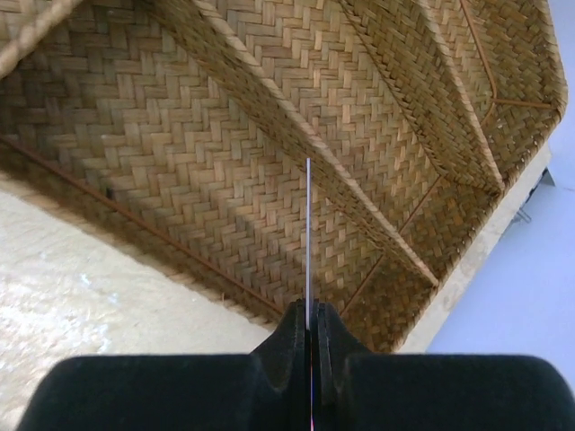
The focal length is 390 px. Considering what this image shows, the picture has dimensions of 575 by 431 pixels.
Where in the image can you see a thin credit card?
(308, 233)

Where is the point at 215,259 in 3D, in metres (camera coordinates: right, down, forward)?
(-0.042, 0.027, 0.236)

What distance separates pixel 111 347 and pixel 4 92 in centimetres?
13.7

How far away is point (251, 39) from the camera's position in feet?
0.676

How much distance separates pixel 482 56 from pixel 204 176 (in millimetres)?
232

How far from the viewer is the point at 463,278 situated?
40.0 cm

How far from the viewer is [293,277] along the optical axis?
0.271 metres

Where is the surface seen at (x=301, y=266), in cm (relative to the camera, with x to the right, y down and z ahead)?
(1.0, 3.6, 27.3)

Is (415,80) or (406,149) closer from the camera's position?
(415,80)

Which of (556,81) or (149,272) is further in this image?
(556,81)

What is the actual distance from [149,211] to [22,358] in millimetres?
95

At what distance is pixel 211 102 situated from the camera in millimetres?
206

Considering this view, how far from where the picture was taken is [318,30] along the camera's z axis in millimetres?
224

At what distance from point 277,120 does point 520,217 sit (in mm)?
400

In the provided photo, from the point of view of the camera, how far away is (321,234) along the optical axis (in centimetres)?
27.2

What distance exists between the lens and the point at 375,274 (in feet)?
0.996

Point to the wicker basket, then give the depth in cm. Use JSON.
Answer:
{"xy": [200, 162], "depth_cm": 21.4}

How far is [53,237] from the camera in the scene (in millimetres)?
191

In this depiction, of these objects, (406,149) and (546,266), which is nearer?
(406,149)
